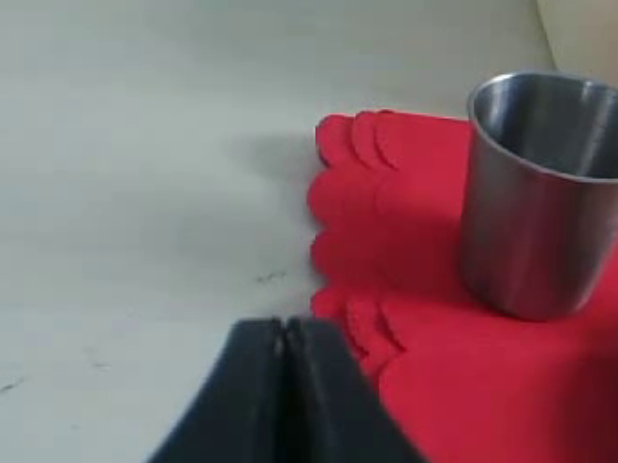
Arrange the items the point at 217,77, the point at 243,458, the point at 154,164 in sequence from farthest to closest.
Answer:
the point at 217,77
the point at 154,164
the point at 243,458

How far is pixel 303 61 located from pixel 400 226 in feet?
0.53

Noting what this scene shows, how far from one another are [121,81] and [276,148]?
105 mm

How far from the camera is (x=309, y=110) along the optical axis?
490mm

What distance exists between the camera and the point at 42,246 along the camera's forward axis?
0.39 metres

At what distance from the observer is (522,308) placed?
1.220 feet

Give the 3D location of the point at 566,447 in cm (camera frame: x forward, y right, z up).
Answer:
(33.4, 9.2, -7.6)

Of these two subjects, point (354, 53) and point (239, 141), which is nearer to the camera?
point (239, 141)

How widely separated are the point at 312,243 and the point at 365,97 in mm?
136

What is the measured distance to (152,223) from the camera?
1.334ft

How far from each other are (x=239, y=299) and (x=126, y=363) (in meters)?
0.06

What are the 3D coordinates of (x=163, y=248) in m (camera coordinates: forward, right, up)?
(0.395, -0.064, -0.008)

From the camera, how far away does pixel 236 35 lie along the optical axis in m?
0.55

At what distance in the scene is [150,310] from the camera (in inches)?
14.43

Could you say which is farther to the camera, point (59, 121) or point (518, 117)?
point (59, 121)

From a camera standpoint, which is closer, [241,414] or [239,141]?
[241,414]

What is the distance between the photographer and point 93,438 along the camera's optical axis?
1.048ft

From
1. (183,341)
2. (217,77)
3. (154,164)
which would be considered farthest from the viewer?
(217,77)

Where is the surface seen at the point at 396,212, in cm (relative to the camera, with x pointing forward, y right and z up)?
(41.4, 4.0, 0.9)

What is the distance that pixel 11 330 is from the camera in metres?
0.35

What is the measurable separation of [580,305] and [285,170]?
0.15 metres

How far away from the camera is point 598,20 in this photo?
47.8 centimetres

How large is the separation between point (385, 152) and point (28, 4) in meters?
0.27
